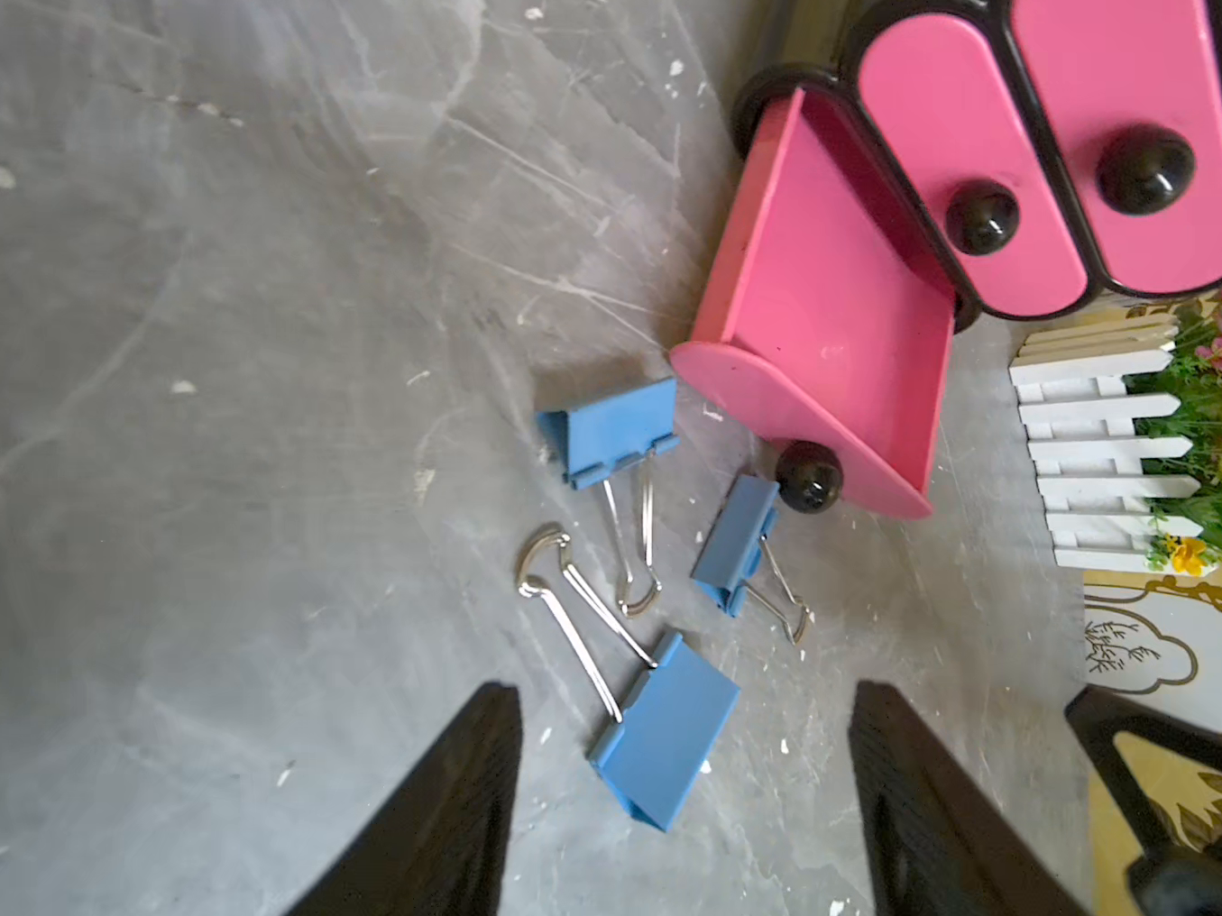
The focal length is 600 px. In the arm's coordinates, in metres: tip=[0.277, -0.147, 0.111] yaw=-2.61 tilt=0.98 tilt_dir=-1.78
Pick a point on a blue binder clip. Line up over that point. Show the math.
Blue binder clip: pixel (651, 749)
Spot straight below the gripper: (407, 621)
Gap right in the picture ≈ 0.080 m
Gap up in the picture ≈ -0.047 m
Picture right, in the arm's axes = (cos(yaw), sin(yaw)) = (cos(-2.61), sin(-2.61)) = (-0.862, -0.507)
Picture up, in the arm's axes = (-sin(yaw), cos(yaw)) = (0.507, -0.862)
Move = gap right · picture right + gap up · picture up = 0.080 · (-0.862, -0.507) + (-0.047) · (0.507, -0.862) = (-0.093, 0.000) m
Goal = tip + move = (0.277, -0.147) + (-0.093, 0.000) = (0.184, -0.147) m
Distance to move = √((-0.093)² + 0.000²) = 0.093 m
Lined up before the move (within 0.02 m)? 0.093 ≥ 0.02, so no
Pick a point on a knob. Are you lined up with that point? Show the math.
Knob: pixel (1151, 160)
Spot straight below the gripper: (407, 621)
Gap right in the picture ≈ 0.192 m
Gap up in the picture ≈ 0.145 m
Picture right, in the arm's axes = (cos(yaw), sin(yaw)) = (cos(-2.61), sin(-2.61)) = (-0.862, -0.507)
Picture up, in the arm's axes = (-sin(yaw), cos(yaw)) = (0.507, -0.862)
Move = gap right · picture right + gap up · picture up = 0.192 · (-0.862, -0.507) + 0.145 · (0.507, -0.862) = (-0.092, -0.222) m
Goal = tip + move = (0.277, -0.147) + (-0.092, -0.222) = (0.185, -0.369) m
Distance to move = √((-0.092)² + (-0.222)²) = 0.240 m
Lined up (within 0.02 m)? 0.240 ≥ 0.02, so no
